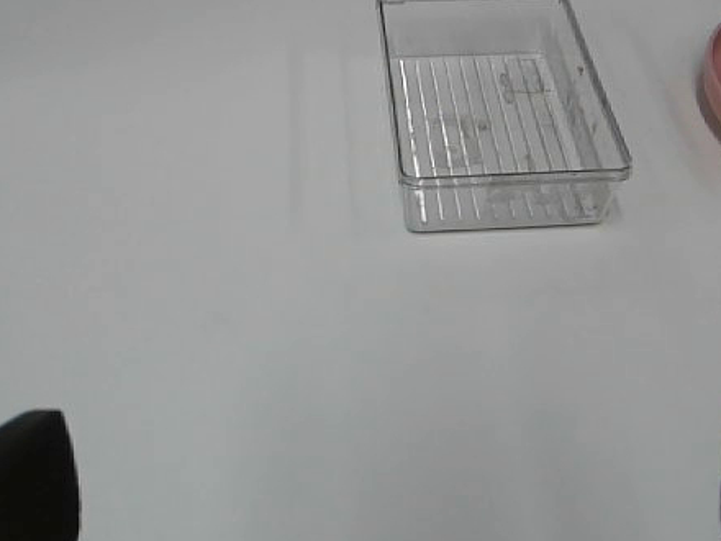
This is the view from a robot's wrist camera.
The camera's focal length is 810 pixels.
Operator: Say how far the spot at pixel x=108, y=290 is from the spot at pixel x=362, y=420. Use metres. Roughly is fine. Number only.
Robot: 0.16
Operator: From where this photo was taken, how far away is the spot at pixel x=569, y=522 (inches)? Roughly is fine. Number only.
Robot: 14
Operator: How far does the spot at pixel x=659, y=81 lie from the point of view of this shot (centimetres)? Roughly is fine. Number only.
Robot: 57
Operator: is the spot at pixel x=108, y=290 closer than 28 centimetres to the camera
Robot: No
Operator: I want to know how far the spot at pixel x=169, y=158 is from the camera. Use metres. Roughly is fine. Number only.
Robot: 0.53
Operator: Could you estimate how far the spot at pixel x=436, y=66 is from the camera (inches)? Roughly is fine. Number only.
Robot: 23
